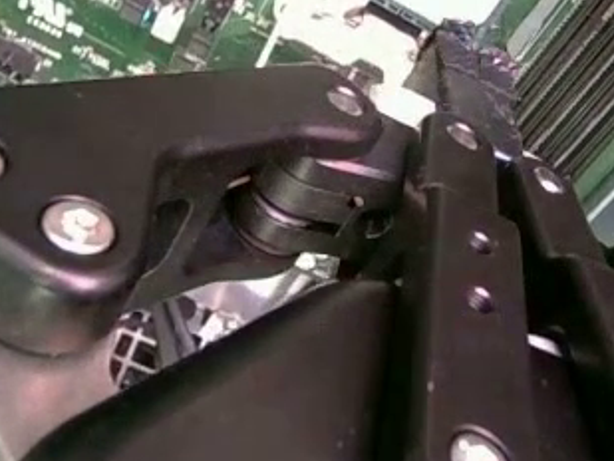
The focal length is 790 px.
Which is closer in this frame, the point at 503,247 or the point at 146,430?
the point at 146,430

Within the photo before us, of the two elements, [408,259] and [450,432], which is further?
[408,259]

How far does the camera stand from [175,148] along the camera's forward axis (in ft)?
0.29

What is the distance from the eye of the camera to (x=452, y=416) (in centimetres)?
6.7

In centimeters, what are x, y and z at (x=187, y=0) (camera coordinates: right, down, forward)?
(-3.4, -6.6, 22.7)

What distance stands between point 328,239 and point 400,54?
0.13 m

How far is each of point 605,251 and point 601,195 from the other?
147 mm

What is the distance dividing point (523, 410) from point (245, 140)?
0.150 ft

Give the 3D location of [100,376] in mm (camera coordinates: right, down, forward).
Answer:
(-18, 13, 75)

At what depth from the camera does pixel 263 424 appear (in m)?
0.07

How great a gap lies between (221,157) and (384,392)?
3.6cm

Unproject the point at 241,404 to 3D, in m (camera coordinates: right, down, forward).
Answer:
(-0.005, 0.014, 0.069)

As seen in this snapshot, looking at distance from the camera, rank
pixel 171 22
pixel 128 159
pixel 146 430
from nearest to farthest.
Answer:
1. pixel 146 430
2. pixel 128 159
3. pixel 171 22

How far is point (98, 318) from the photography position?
7.3 cm

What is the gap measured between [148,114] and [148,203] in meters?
0.01

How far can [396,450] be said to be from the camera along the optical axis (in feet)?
0.22

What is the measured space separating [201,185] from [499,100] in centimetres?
6.9

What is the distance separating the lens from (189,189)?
0.316ft

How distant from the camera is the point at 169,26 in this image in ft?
0.74

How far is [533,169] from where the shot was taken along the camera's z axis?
125mm

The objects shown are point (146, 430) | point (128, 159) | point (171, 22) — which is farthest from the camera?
point (171, 22)

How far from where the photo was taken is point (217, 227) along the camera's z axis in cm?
11.1
